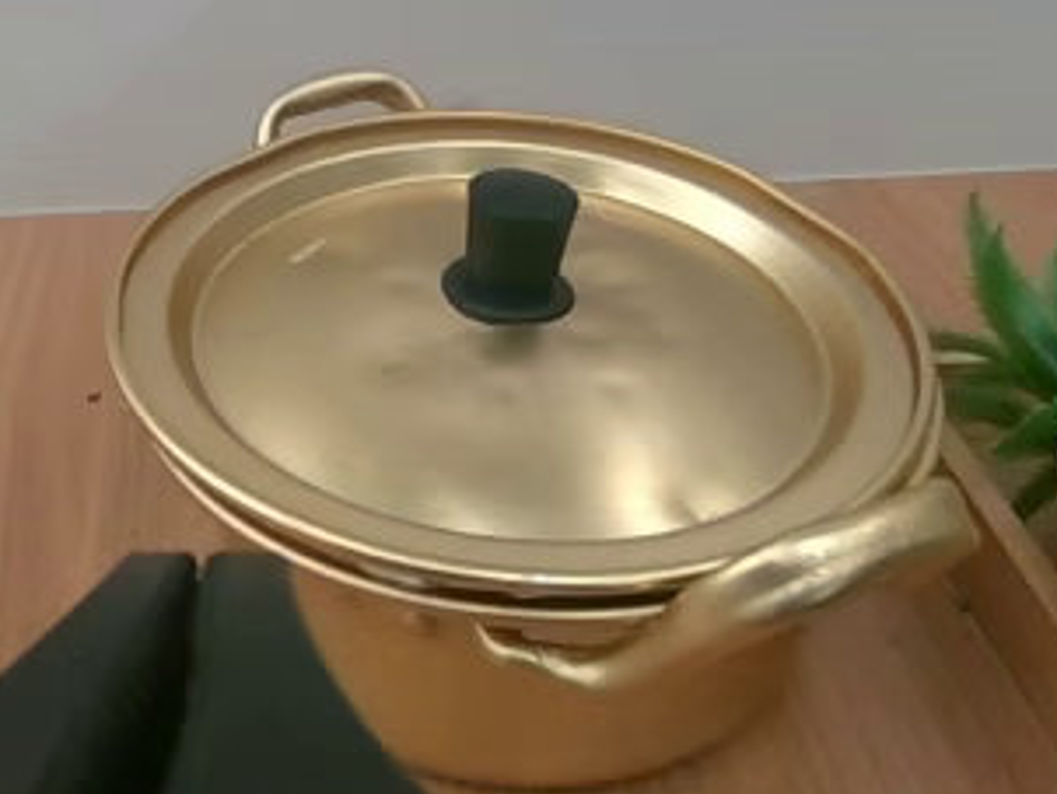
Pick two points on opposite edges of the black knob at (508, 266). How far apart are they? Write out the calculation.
Physical span ≈ 3.3 cm
Opposite edges: (505, 324), (515, 167)
Span in pixels = √((515 - 505)² + (324 - 167)²) = 157 px
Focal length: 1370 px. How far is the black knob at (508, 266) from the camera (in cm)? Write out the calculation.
Distance = focal length × physical span / span in pixels = 1370 × 3.3 / 157 = 28.8 cm
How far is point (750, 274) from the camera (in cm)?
31.1
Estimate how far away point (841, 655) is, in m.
0.30
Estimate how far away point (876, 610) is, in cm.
31.6
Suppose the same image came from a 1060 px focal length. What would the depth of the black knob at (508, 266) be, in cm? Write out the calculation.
Distance = focal length × physical span / span in pixels = 1060 × 3.3 / 157 = 22.3 cm
